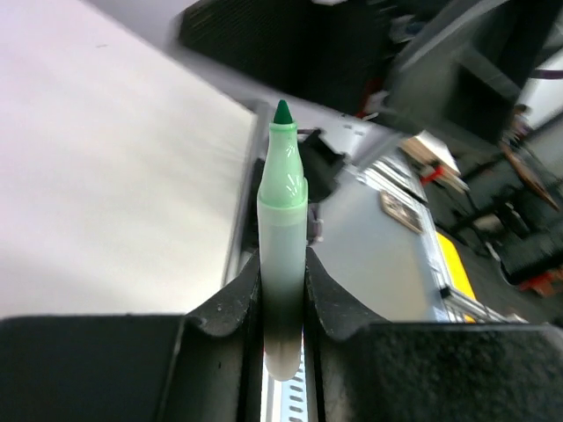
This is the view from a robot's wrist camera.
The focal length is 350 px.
Give me the direct distance from the pale mint green pen at pixel (281, 220) to the surface at (523, 267). Answer in cm. Roughly is fine. Say it as you would aloud.
Four hundred sixty-one centimetres
Give me the direct distance from the surface at (347, 185) to the surface at (76, 267). Answer in cm. Roughly is fine. Say it as you would aloud.
Fifty-seven centimetres
Give me the direct distance from the surface at (524, 240) to the surface at (510, 250). Answer in cm. Roughly is fine. Say it as you would aloud.
Eighteen centimetres
Give me the direct distance from the surface at (33, 126) to the surface at (131, 233). Answer in cm. Roughly is fine. Say it as you would aloud.
Sixteen centimetres
